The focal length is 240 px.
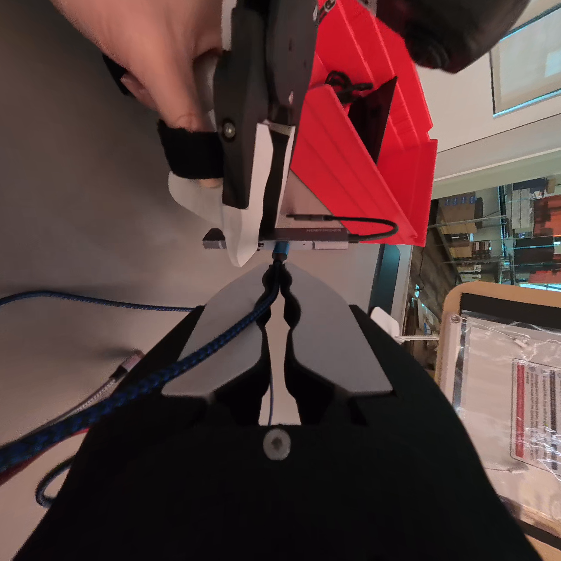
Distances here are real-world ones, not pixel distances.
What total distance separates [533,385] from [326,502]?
1.454 ft

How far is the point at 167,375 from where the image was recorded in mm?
68

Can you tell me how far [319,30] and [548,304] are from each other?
49.8 cm

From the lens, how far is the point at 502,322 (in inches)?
13.89

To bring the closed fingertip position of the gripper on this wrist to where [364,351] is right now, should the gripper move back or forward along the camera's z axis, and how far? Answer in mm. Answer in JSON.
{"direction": "back", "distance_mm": 69}

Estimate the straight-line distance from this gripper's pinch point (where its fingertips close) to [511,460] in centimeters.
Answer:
40.9

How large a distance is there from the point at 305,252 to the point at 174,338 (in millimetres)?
264

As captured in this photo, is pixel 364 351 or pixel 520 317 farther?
pixel 520 317

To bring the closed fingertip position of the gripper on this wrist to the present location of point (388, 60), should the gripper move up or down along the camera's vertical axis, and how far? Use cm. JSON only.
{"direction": "up", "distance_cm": 29.5}

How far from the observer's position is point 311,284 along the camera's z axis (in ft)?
0.356

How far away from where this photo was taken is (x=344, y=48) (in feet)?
1.047

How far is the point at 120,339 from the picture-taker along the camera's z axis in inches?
6.96

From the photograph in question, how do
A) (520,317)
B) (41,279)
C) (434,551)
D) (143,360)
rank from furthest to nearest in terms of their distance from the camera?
(520,317) → (41,279) → (143,360) → (434,551)

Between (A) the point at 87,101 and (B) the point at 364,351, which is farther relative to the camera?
(A) the point at 87,101

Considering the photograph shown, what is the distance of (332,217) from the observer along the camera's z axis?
34.0 centimetres

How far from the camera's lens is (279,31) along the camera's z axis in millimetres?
93

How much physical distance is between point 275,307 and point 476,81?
10.755 ft

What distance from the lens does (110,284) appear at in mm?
172

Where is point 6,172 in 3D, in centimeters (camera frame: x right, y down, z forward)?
(-15.9, -6.3, 13.7)

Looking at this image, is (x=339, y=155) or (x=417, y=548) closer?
(x=417, y=548)

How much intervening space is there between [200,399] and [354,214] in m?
0.340

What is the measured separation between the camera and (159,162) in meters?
0.194

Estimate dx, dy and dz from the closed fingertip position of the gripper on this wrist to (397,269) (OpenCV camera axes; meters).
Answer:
(0.284, -0.020, 0.425)

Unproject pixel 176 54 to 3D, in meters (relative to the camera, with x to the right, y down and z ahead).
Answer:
(-0.046, -0.100, 0.104)

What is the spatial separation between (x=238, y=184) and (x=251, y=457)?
0.359ft

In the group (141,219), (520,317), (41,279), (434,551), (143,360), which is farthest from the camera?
(520,317)

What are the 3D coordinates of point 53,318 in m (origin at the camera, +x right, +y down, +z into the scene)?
(-0.146, 0.024, 0.151)
